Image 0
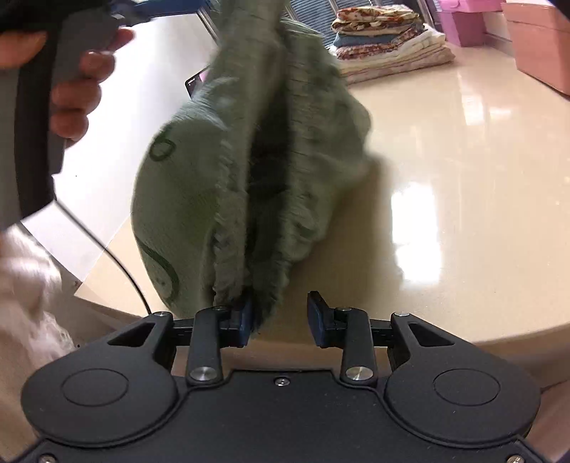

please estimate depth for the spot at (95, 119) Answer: Around 47.5 centimeters.
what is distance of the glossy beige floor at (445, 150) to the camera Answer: Close to 20.8 centimeters.
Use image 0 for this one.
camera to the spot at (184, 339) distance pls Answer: Close to 8.5 centimeters.
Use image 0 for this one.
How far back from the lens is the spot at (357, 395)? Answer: 4.9 centimeters or so.
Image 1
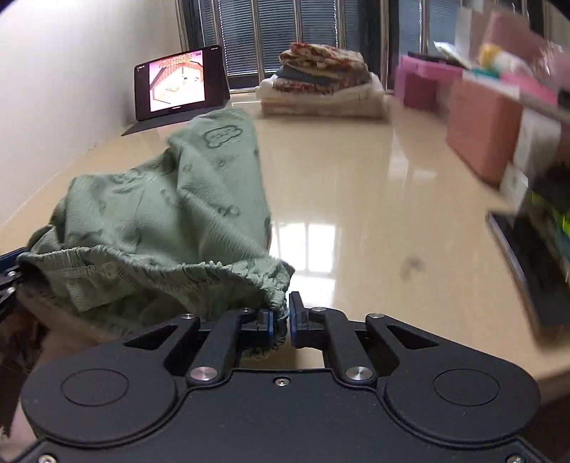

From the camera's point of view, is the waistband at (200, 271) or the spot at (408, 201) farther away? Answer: Probably the spot at (408, 201).
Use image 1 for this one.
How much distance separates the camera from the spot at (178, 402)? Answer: 4.5 centimeters.
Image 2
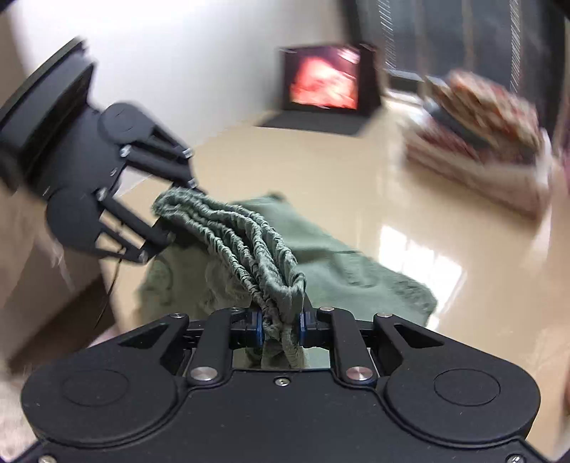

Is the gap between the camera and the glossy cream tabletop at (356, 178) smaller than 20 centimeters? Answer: no
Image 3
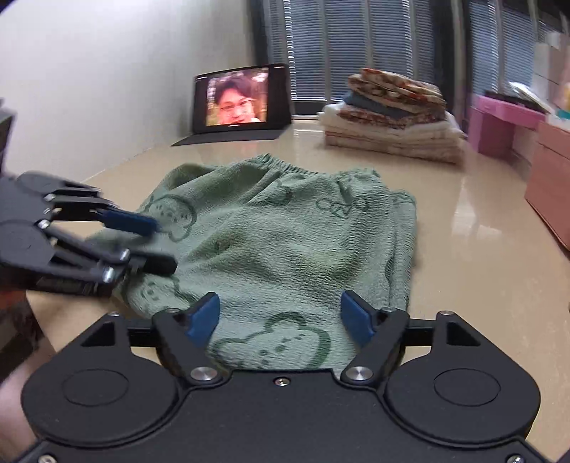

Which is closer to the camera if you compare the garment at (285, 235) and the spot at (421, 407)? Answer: The spot at (421, 407) is nearer.
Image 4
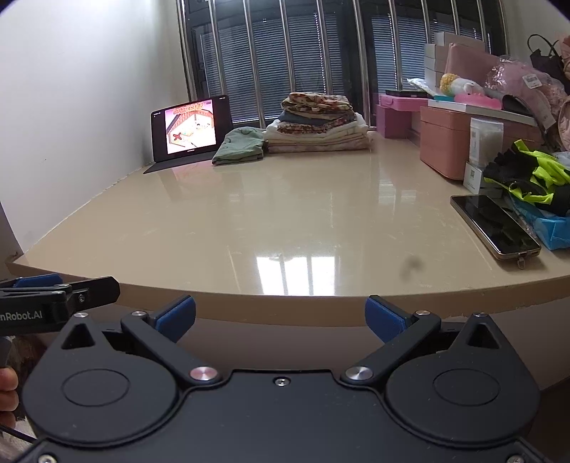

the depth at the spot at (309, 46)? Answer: Close to 79.0 centimeters.
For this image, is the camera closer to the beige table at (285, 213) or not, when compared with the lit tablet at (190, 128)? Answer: yes
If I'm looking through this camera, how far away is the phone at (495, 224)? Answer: The camera is 25.8 centimeters from the phone at (495, 224).
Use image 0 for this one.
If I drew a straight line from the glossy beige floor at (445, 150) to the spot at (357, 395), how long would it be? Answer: Roughly 23.9 centimeters in a straight line.
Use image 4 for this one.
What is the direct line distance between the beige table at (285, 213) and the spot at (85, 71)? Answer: Just about 70.9 centimeters.
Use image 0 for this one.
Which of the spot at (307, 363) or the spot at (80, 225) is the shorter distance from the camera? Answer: It's the spot at (307, 363).
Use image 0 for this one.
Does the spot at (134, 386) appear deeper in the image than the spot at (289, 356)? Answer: no
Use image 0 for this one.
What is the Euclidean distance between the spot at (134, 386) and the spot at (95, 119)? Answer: 66.3 centimeters or so.
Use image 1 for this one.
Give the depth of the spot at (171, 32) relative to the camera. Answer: Roughly 74.0 centimeters from the viewpoint.
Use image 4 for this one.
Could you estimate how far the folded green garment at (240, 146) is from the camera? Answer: 68.7 centimeters, roughly.
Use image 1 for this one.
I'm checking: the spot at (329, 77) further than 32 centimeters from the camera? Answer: yes
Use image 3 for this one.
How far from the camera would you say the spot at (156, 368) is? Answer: 5.3 centimeters.
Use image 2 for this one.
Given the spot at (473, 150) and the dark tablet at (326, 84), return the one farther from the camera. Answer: It would be the dark tablet at (326, 84).
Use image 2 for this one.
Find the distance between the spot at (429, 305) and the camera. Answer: Roughly 24.1 centimeters.
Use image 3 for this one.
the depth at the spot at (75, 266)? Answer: 10.7 centimeters.
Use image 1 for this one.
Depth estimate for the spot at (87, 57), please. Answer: Close to 45.4 centimeters.
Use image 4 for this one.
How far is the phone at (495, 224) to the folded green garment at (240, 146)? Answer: Roughly 61.5 centimeters.
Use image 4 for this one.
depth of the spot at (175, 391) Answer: I'd say 4.7 centimeters.
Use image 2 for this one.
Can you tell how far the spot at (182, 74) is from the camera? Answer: Around 53.1 centimeters.
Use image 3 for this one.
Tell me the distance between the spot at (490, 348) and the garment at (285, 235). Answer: Looks like 15.8 centimeters.
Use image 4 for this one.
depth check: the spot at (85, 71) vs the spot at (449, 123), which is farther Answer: The spot at (85, 71) is the farther one.
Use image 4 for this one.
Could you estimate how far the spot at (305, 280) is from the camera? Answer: 24.6 centimeters or so.
